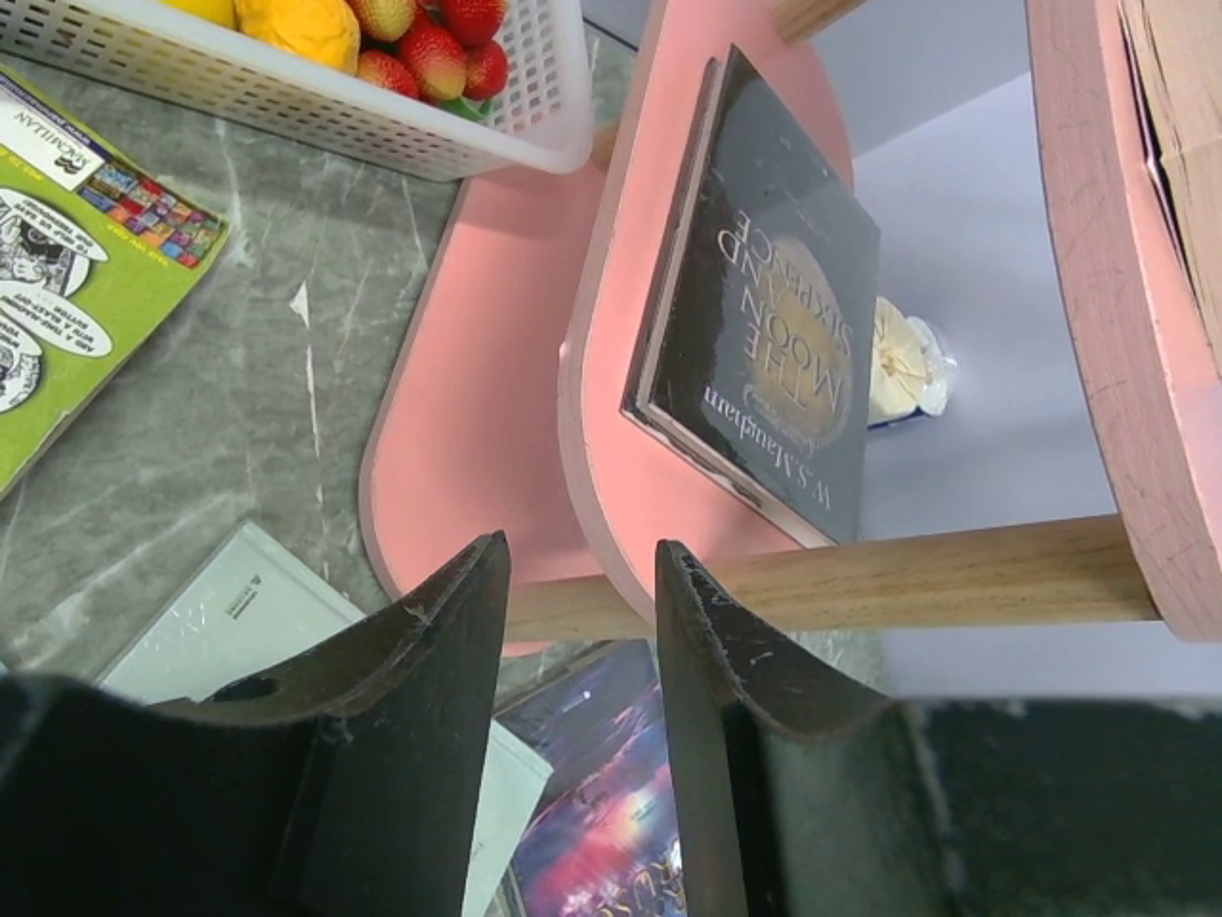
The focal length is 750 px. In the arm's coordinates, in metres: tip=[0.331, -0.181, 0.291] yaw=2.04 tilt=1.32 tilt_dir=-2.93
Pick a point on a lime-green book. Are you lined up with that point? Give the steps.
Lime-green book: at (104, 249)
Going straight down, the gripper lands at: (186, 633)
Offset right in the picture ≈ -0.064 m
Offset up in the picture ≈ 0.154 m
Picture right, in the arm's axes = (cos(yaw), sin(yaw)) = (cos(2.04), sin(2.04)) = (-0.452, 0.892)
Picture up, in the arm's axes = (-sin(yaw), cos(yaw)) = (-0.892, -0.452)
Move = offset right * picture right + offset up * picture up = -0.064 * (-0.452, 0.892) + 0.154 * (-0.892, -0.452) = (-0.108, -0.127) m
Goal = tip + move = (0.331, -0.181) + (-0.108, -0.127) = (0.223, -0.308) m
Distance to move = sqrt((-0.108)^2 + (-0.127)^2) = 0.167 m
Lined up (within 0.02 m)? 0.167 >= 0.02, so no
